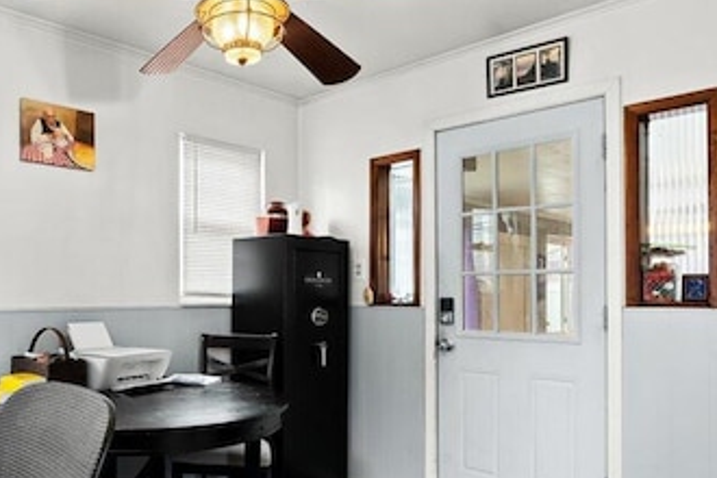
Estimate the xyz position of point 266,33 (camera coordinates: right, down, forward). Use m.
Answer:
(-0.30, -0.64, 2.05)

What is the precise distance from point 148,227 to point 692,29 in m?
2.67

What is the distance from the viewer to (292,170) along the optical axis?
4.41 metres

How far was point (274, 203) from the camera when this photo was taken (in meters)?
3.90

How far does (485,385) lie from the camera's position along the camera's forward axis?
11.6 feet

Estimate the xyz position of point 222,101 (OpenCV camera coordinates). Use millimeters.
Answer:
(-850, -837, 3931)

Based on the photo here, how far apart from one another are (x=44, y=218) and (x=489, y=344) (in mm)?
2368

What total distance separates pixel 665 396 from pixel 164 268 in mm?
2488

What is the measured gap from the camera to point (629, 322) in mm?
3126

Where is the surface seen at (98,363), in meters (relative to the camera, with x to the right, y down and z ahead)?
(-1.07, 0.52, 2.49)

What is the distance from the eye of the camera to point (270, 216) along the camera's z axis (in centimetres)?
383

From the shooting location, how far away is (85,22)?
3.08 m

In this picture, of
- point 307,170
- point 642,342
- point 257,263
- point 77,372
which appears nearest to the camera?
point 77,372

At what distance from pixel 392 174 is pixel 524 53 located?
0.99 meters

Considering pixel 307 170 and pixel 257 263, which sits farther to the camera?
pixel 307 170

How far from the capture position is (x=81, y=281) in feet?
10.1

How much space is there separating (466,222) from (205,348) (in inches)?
62.0

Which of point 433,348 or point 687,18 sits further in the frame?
point 433,348

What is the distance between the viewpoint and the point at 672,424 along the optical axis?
118 inches

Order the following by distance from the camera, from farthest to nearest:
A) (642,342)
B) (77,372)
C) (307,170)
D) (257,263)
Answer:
1. (307,170)
2. (257,263)
3. (642,342)
4. (77,372)

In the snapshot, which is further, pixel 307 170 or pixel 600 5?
pixel 307 170

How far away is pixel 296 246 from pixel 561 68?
1.57 m

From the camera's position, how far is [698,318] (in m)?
2.96
